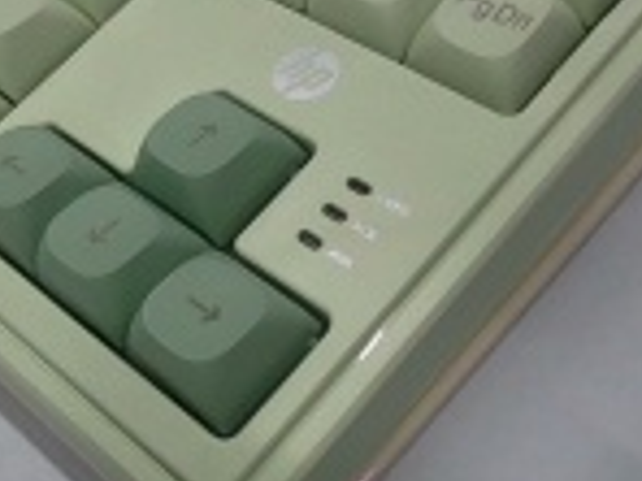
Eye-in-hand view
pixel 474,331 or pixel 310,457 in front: Pixel 310,457
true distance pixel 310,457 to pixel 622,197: 6.9 cm
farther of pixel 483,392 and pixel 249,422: Pixel 483,392
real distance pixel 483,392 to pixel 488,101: 4.0 cm
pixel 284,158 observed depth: 12.8 cm
